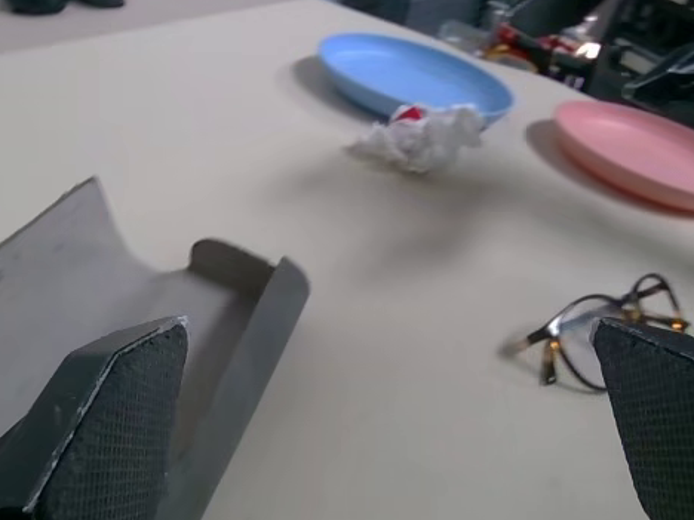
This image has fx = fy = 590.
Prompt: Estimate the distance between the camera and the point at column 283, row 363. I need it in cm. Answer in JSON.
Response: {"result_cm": 24.7}

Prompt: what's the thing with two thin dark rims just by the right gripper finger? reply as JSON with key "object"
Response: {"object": "eyeglasses"}

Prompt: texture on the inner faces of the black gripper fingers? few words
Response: fine grid-like texture

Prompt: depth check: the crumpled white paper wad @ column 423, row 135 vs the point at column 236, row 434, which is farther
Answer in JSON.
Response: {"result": "crumpled white paper wad @ column 423, row 135"}

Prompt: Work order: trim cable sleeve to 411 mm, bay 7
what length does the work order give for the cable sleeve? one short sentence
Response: The sleeve should be trimmed to 411 mm.

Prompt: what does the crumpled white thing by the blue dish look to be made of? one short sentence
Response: It looks like thin paper or tissue.

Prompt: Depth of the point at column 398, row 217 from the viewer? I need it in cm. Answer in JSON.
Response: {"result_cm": 37.8}

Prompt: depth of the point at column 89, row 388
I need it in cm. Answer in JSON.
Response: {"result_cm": 6.7}

